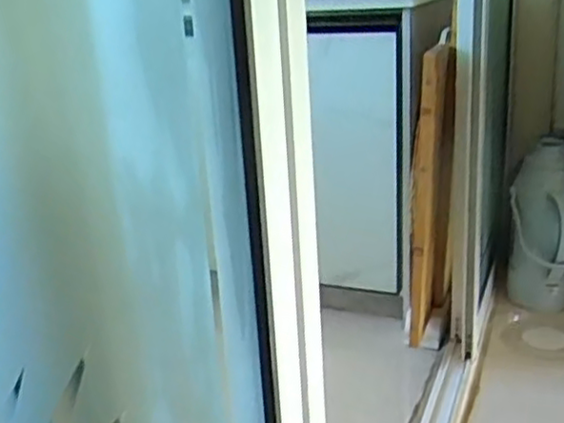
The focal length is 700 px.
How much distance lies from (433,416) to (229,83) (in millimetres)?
1089

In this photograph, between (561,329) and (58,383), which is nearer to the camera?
(58,383)

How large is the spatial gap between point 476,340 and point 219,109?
1.269 m

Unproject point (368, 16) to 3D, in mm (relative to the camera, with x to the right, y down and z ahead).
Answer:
(188, -425, 1532)

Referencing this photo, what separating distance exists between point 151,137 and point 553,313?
1.557 meters

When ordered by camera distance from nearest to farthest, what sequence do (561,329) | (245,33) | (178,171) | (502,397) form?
(178,171) < (245,33) < (502,397) < (561,329)

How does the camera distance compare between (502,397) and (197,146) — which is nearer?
(197,146)

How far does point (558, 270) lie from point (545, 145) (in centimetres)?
30.5

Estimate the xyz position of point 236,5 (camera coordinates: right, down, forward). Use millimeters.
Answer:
(-23, -104, 354)

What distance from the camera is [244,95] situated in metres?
0.371

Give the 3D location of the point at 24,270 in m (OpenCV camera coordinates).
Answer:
(-0.098, 0.022, 0.269)

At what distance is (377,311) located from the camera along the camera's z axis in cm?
179.2

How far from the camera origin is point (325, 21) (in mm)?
1574

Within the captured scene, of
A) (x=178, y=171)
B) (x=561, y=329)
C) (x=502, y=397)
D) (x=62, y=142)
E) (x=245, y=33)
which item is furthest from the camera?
(x=561, y=329)

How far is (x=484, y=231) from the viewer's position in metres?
1.567

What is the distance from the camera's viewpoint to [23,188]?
0.262m

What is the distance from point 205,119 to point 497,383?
123.8cm

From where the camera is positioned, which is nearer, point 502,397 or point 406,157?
point 502,397

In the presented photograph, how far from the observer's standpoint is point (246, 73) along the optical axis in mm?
368

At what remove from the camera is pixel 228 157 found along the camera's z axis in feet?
1.214

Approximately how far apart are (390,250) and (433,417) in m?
0.460

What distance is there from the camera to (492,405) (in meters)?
1.368

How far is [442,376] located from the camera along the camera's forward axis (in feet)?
4.694
